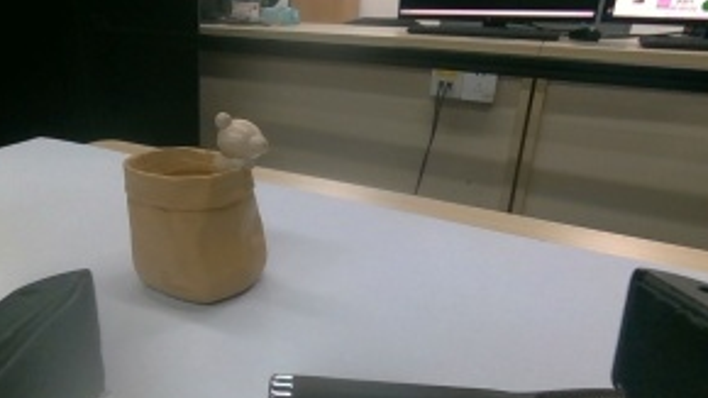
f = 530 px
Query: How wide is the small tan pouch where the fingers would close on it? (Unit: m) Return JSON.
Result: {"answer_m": 0.077}
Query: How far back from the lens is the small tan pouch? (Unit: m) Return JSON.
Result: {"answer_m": 0.296}
